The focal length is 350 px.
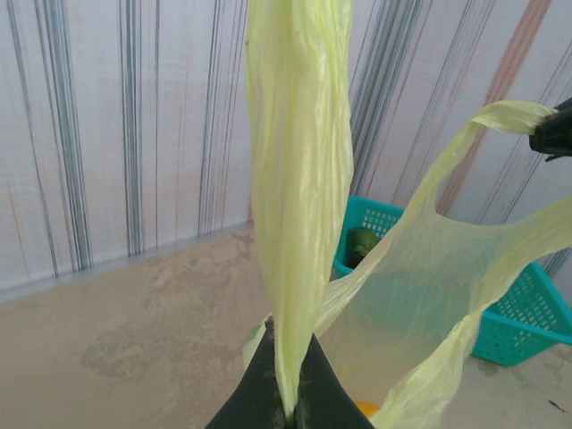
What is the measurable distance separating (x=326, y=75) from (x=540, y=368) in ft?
2.162

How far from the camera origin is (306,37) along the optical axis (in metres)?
0.072

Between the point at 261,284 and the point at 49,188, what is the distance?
34.0cm

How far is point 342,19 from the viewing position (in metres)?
0.076

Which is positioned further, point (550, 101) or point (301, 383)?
point (550, 101)

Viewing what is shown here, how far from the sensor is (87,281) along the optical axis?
0.514 m

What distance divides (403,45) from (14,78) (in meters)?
0.721

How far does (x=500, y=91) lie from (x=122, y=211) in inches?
28.32

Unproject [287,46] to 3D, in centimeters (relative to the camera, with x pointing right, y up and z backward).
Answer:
(0.1, 3.6, -7.5)

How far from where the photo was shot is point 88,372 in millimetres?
396

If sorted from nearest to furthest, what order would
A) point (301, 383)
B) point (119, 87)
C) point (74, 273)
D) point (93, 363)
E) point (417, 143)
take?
point (301, 383), point (93, 363), point (119, 87), point (74, 273), point (417, 143)

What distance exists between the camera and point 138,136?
1.718 feet

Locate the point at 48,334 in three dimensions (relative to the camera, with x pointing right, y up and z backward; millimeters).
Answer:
(-290, -152, -427)

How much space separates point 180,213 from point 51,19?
342 millimetres

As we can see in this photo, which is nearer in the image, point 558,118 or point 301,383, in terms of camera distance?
point 301,383

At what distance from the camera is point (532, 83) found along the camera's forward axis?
0.622m

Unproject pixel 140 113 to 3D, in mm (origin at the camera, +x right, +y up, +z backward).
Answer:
(-209, 145, -511)

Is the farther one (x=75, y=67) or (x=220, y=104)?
(x=220, y=104)

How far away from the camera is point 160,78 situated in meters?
0.506

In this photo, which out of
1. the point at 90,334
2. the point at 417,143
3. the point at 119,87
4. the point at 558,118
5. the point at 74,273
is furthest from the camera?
the point at 417,143

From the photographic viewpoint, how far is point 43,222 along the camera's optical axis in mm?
488

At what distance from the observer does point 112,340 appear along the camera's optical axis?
437 millimetres

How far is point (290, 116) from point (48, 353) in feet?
1.546
